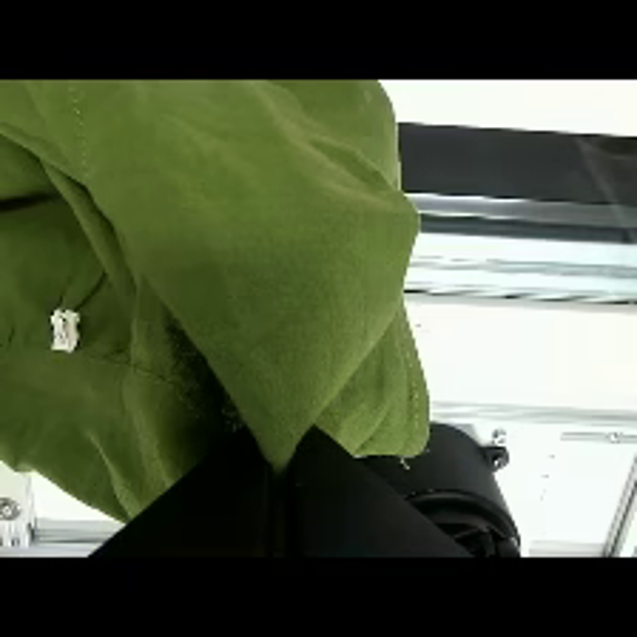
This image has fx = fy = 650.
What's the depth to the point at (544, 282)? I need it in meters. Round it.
0.42

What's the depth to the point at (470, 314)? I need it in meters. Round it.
0.43

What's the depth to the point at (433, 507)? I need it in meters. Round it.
0.40

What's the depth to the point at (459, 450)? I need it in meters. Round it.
0.44

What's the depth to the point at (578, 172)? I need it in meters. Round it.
0.39

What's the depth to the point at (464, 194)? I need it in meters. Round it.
0.39

